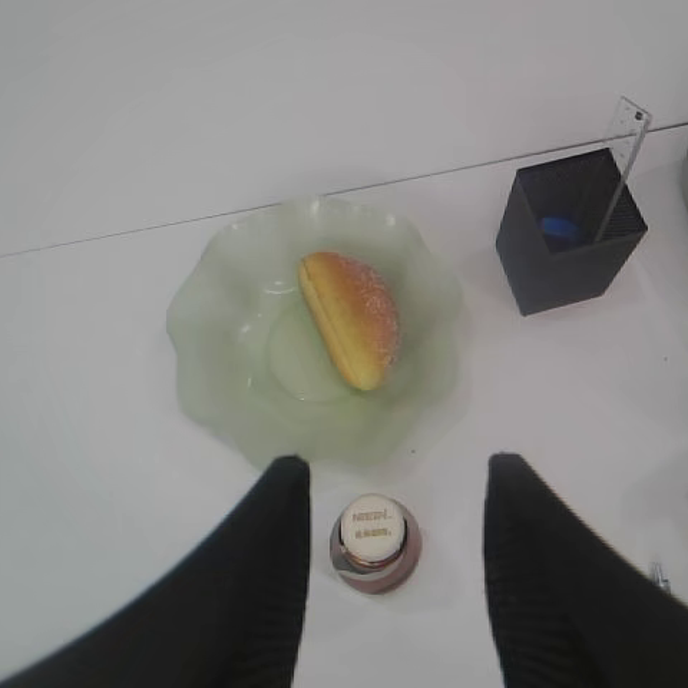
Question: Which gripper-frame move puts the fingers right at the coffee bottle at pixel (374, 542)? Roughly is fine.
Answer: 1 centimetre to the left, 16 centimetres down, 19 centimetres forward.

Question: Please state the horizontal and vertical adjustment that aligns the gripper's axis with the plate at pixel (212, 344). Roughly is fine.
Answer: The sideways and vertical offset from the gripper's axis to the plate at pixel (212, 344) is 13 centimetres left and 13 centimetres down.

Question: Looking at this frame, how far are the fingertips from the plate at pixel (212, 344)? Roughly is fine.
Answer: 43 centimetres.

